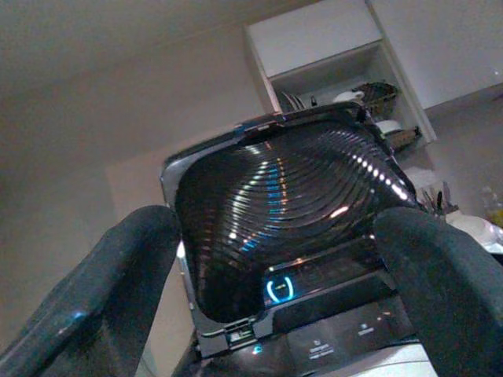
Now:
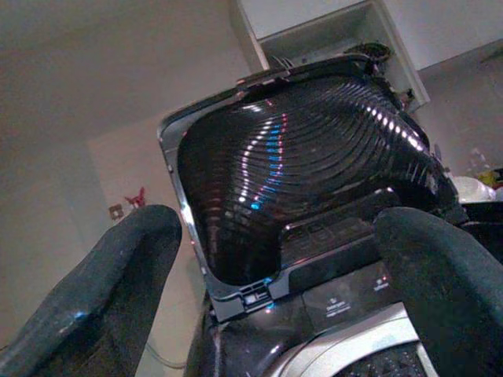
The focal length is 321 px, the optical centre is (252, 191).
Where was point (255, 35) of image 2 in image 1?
[265, 73]
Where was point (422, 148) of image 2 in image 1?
[406, 196]
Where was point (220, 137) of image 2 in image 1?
[215, 178]
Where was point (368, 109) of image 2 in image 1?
[354, 157]
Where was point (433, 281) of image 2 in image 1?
on the gripper
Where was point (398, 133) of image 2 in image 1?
[382, 180]
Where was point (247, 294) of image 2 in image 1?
[232, 332]
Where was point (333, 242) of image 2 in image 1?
[318, 284]
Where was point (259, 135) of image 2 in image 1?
[253, 179]
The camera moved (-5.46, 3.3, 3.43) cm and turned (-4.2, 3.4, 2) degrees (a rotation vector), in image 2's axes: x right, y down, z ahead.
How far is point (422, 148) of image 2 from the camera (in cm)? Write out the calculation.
In image 1: (406, 196)
Lens distortion: small
With the camera's turn undone = (406, 196) rotated by (4.2, -3.4, -2) degrees = (383, 168)
Parallax in x = 383 - 422 = -39 px
Pixels from centre = 383 - 252 = 131 px
Depth = (focal length * move right - pixels from centre * move ahead) / parallax = (321 * (-5.46) - 131 * 3.43) / (-39) = (-1752.66 - 449.33) / (-39) = -2201.99 / (-39) = 56.5 cm
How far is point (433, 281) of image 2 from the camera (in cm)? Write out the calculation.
In image 1: it moves with the camera, so can't triangulate
Depth by eye: about 7.4 cm
